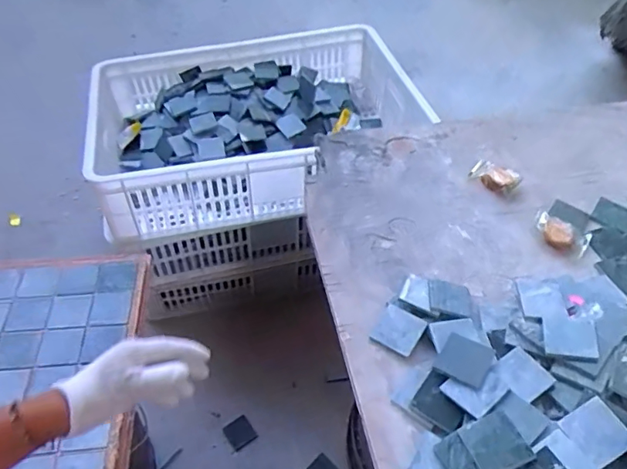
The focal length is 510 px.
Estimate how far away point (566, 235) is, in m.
0.69
